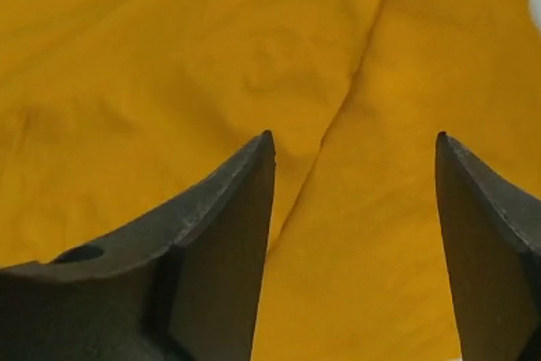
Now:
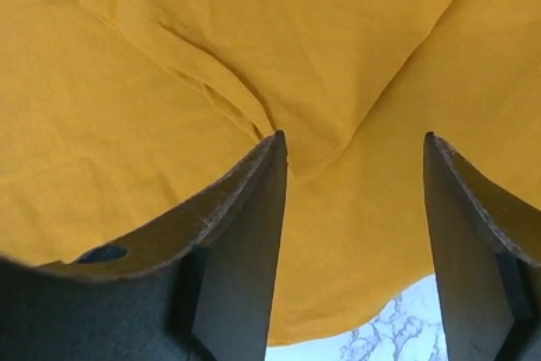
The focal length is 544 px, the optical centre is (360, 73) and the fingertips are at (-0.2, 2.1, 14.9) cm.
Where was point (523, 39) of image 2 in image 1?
[344, 225]
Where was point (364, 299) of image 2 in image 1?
out of view
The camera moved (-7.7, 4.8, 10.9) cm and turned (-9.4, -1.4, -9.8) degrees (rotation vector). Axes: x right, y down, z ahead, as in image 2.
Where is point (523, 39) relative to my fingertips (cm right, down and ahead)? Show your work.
In image 1: (344, 225)
Lens distortion: small
With the camera's turn undone = (344, 225) rotated by (9.4, 1.4, 9.8) degrees = (340, 129)
Shift in x = 340 - 523 = -183 px
Pixels from centre = 340 - 360 = -20 px
Depth = (focal length · move right - pixels from centre · move ahead) / shift = (544 · (-7.7) - (-20) · 10.9) / (-183) = (-4188.8 - (-218)) / (-183) = -3970.8 / (-183) = 21.7 cm
Right of the camera = (x - centre x) · depth / focal length = (523 - 360) · 21.7 / 544 = 6.5 cm
Down from the camera = (y - centre y) · depth / focal length = (39 - 73) · 21.7 / 544 = -1.4 cm
Offset = (right, down, depth) - fingertips = (6.5, -1.4, 21.7) - (-0.2, 2.1, 14.9) = (6.7, -3.5, 6.8) cm
Is that point where the fingertips would close? no
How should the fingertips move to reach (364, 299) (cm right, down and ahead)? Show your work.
In image 1: out of view, so can't triangulate
Estimated depth ≈ 21.6 cm
Right of the camera = (x - centre x) · depth / focal length = (364 - 360) · 21.6 / 544 = 0.2 cm
Down from the camera = (y - centre y) · depth / focal length = (299 - 73) · 21.6 / 544 = 9.0 cm
Offset = (right, down, depth) - fingertips = (0.2, 9.0, 21.6) - (-0.2, 2.1, 14.9) = (0.4, 6.9, 6.7) cm
Is that point where the fingertips would close? no
